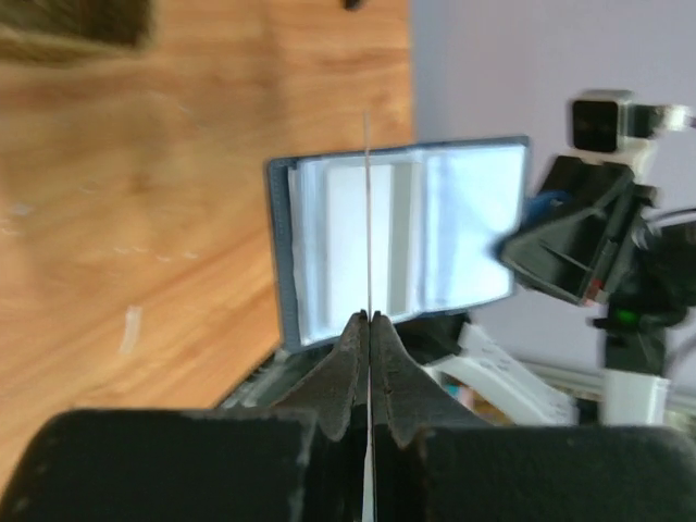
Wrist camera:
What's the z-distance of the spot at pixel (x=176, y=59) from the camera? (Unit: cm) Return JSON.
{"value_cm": 33.6}
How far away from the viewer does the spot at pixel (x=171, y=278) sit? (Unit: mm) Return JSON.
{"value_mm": 358}
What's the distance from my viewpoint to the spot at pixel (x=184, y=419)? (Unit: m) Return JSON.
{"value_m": 0.034}
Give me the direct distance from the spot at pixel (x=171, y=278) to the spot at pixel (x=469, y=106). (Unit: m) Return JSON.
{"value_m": 0.564}
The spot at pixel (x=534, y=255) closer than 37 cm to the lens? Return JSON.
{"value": true}
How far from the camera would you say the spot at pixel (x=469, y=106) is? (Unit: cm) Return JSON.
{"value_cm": 73.9}
